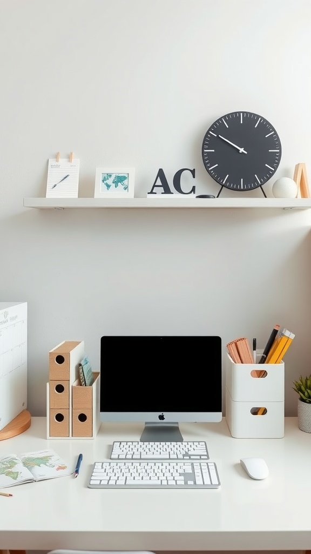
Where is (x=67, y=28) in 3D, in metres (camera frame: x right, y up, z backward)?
(-0.35, 0.98, -1.78)

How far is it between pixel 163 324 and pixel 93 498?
0.78 meters

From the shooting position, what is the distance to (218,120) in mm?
1751

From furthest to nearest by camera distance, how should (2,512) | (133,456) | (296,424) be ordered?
(296,424) > (133,456) > (2,512)

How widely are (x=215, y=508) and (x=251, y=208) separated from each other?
1118mm

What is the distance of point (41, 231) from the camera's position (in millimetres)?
1821

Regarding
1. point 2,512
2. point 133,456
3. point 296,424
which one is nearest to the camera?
point 2,512

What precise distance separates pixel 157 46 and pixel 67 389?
136 centimetres

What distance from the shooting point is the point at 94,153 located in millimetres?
1792

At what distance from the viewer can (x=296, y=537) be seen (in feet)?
3.37

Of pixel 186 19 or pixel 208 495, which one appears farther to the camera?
pixel 186 19

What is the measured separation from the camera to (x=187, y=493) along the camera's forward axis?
1.19 m

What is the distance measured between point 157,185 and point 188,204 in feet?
0.67

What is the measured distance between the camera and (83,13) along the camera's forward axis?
5.83 ft

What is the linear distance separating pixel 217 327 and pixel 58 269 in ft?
2.26

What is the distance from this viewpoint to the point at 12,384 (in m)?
1.65

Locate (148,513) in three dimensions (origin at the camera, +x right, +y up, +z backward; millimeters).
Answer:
(-18, -574, -1096)

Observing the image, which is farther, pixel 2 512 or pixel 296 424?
pixel 296 424

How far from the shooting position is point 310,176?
179cm

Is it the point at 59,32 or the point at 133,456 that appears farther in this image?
the point at 59,32

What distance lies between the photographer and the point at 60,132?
1797 mm

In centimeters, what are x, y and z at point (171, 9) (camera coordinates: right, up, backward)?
(6, 105, -177)

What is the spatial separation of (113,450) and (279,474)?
19.8 inches
